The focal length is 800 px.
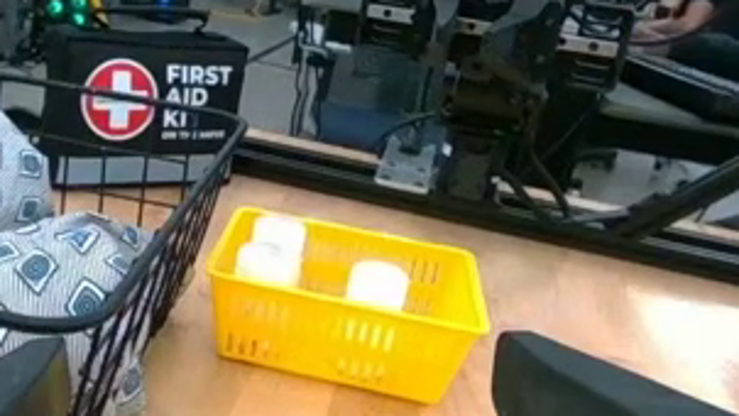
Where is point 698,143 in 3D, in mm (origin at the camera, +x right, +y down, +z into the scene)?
(410, -82, 1112)

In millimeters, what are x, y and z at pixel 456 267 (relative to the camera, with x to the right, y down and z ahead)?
(51, 38, 514)

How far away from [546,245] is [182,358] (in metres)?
0.418

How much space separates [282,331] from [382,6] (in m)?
0.273

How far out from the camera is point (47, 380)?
87 mm

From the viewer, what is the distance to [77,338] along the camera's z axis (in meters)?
0.295

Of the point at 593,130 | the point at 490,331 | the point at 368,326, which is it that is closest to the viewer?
the point at 368,326

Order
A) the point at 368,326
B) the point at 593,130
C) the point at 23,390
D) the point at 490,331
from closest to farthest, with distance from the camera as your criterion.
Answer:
1. the point at 23,390
2. the point at 368,326
3. the point at 490,331
4. the point at 593,130

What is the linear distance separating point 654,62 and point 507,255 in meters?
0.589

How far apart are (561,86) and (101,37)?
1.135 ft

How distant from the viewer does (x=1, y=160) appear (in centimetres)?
40.7

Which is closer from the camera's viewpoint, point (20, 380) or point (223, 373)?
point (20, 380)

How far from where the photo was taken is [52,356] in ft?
0.294

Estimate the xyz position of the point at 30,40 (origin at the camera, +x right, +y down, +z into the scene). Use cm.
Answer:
(-147.1, -73.6, 325.5)

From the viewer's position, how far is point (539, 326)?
0.589m

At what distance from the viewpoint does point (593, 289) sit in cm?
67.9

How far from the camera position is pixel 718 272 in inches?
30.10

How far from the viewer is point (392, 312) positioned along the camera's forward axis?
0.432m

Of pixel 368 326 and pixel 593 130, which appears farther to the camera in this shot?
pixel 593 130

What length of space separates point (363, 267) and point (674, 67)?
2.789ft

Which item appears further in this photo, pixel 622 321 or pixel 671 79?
pixel 671 79

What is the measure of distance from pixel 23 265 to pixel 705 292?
593 millimetres

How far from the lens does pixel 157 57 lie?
2.064ft
